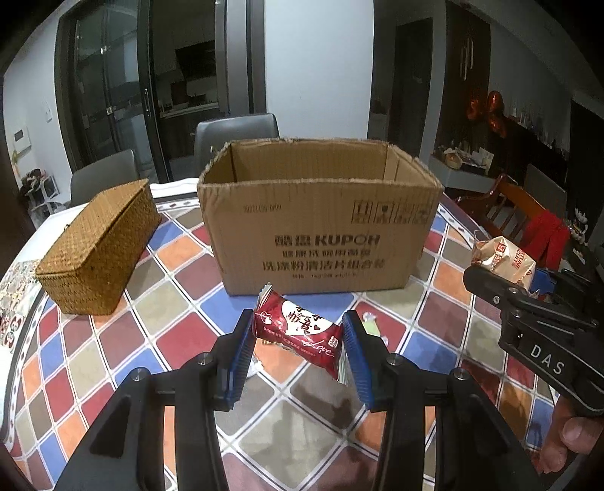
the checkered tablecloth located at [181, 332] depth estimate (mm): 240
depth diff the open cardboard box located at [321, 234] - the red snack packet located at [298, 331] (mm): 110
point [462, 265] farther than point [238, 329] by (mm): 225
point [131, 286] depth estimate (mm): 288
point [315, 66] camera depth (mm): 933
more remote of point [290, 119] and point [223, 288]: point [290, 119]
